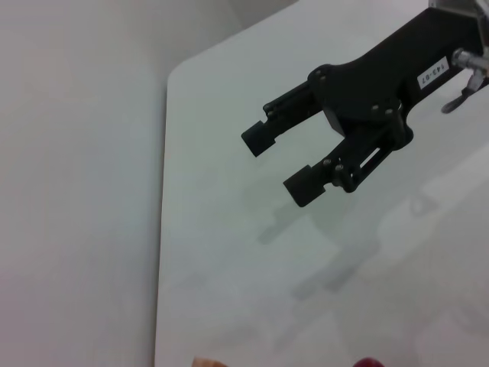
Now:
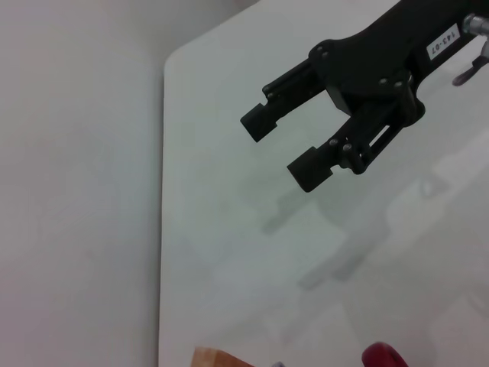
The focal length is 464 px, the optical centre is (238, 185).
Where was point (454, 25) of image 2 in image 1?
[444, 58]
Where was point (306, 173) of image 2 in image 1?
[300, 190]
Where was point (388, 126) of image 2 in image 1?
[379, 149]
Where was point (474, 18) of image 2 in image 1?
[462, 53]
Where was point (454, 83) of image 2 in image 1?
[442, 111]
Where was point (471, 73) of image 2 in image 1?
[458, 102]
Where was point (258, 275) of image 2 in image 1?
[253, 283]
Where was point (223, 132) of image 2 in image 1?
[225, 144]
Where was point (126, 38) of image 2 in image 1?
[135, 49]
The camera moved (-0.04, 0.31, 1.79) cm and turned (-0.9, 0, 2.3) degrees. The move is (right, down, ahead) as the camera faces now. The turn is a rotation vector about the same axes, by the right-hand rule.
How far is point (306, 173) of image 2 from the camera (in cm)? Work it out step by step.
In image 1: (300, 190)
Lens distortion: small
Corrected for the turn = (300, 190) rotated by (0.9, 0, -2.3) degrees = (300, 180)
Shift in y = 180 - 173 = 7 px, too small to triangulate
Estimated depth ≈ 23.0 cm
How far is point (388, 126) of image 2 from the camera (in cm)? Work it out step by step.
In image 1: (379, 149)
Lens distortion: small
Corrected for the turn = (379, 149) rotated by (0.9, 0, -2.3) degrees = (377, 136)
Shift in x = 377 - 388 = -11 px
Pixels from centre = 377 - 238 = 139 px
Depth = (focal length * move right - pixels from centre * move ahead) / shift = (464 * (-0.04) - 139 * 1.79) / (-11) = (-18.56 - 248.81) / (-11) = -267.37 / (-11) = 24.3 cm
